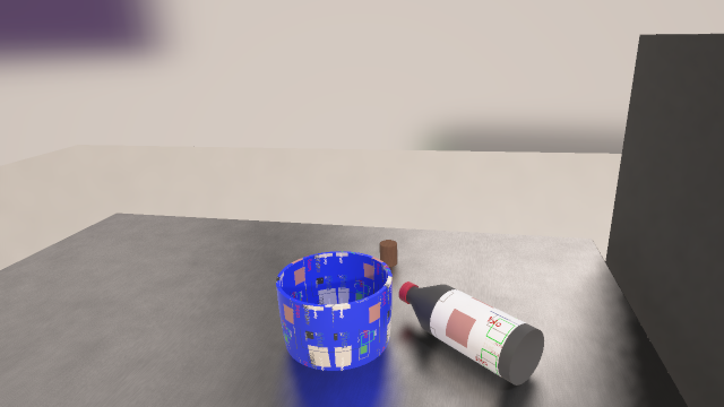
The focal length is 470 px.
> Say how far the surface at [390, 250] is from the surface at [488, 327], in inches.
12 inches
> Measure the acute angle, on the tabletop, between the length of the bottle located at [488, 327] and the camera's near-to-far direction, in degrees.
38 deg
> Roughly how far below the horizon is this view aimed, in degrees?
19 deg
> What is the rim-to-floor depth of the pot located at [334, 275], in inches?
3 inches
